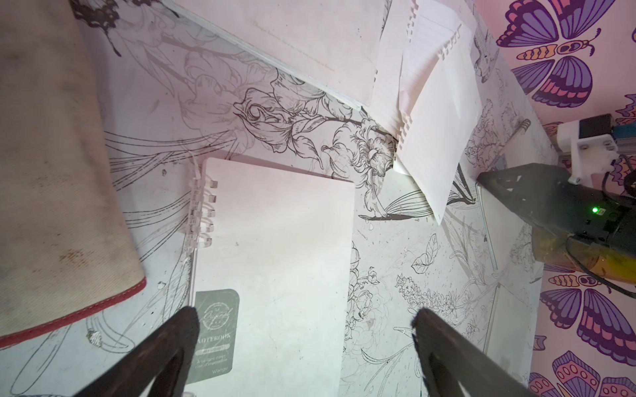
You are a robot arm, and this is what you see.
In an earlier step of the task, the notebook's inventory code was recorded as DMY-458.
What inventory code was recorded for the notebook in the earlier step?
DMY-458
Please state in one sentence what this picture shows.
The picture shows a pale, white-ringed notebook with a grey-green label lying on a surface decorated with floral line drawings, with other papers and a beige fabric item nearby.
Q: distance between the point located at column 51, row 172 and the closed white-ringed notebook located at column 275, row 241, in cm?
about 13.6 cm
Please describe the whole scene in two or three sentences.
A closed notebook with white rings and a grey-green label rests on a white surface patterned with botanical line drawings, between two dark gripper fingers. A beige fabric item with a red edge lies to the left, and further papers, including a spiral-bound pad, are at the top. On the right are a dark grey device with a small green light and a pink surface decorated with purple butterflies.
